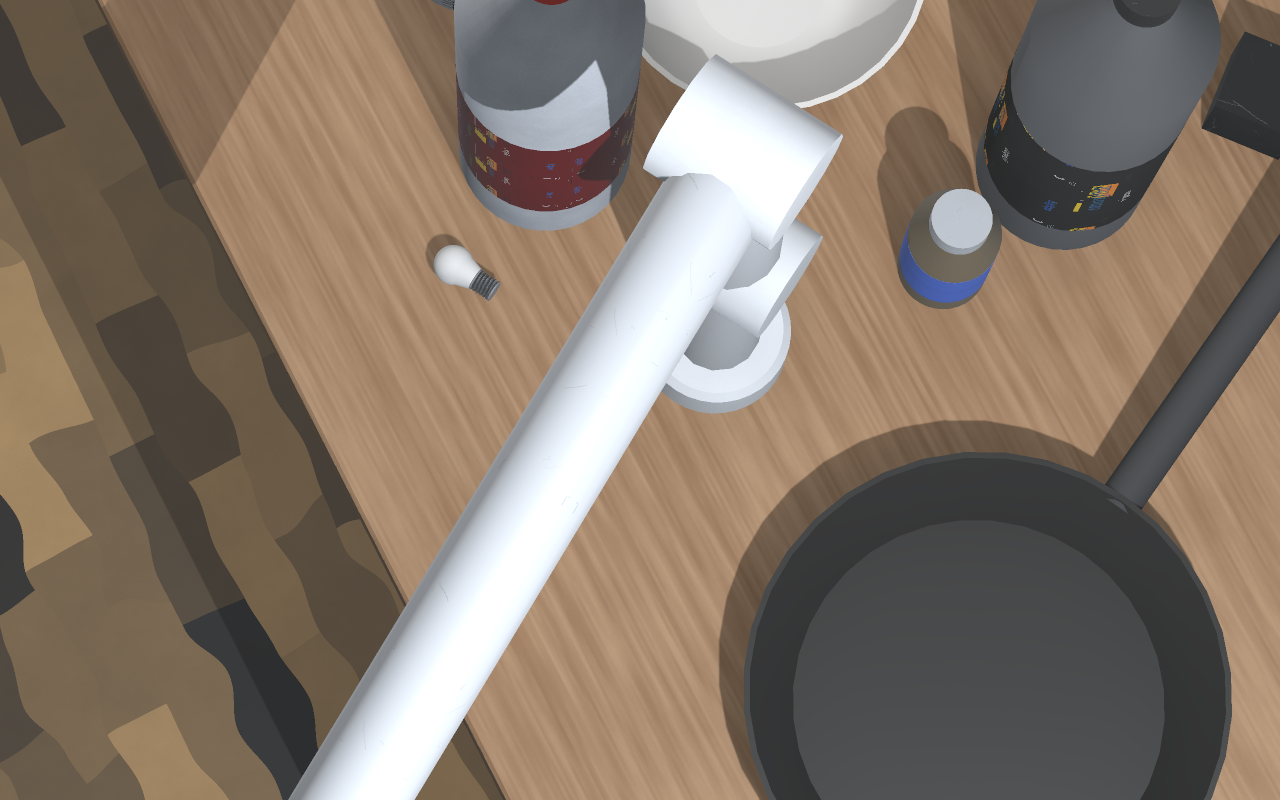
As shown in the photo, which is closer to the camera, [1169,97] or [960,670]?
[1169,97]

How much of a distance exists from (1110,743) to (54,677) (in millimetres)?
957

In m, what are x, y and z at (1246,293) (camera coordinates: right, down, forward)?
(0.300, -0.053, 2.109)

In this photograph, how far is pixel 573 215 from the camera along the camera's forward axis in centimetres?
214.9

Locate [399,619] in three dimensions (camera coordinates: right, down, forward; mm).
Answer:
(-97, 89, 1727)

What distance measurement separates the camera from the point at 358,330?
2156 millimetres

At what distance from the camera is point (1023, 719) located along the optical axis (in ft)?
6.961

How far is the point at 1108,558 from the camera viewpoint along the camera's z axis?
83.92 inches

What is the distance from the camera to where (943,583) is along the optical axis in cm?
213.5

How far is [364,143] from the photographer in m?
2.176

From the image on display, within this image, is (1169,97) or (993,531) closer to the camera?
(1169,97)

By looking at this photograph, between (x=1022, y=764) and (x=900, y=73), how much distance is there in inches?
14.24

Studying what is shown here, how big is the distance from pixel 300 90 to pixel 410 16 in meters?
0.069

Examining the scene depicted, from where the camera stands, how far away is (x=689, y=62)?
2170 mm

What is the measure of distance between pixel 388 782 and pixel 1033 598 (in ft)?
1.721

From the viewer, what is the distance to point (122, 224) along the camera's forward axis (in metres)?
2.910
